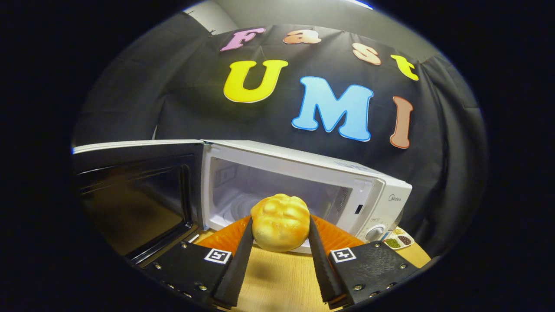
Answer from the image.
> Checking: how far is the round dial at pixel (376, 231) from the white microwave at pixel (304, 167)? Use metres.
Best guess: 0.185 m.
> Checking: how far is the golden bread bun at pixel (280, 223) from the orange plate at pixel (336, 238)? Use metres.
Best guess: 0.049 m.
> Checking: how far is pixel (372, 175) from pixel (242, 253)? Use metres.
Best guess: 0.211 m.
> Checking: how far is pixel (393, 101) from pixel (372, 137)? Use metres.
Best guess: 0.273 m.
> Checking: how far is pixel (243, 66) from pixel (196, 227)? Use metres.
Best guess: 0.808 m.
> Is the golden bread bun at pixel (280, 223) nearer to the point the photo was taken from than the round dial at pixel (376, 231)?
Yes
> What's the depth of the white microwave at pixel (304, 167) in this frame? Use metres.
Depth: 0.201 m.
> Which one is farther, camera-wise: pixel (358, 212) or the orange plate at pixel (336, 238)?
Farther: pixel (358, 212)
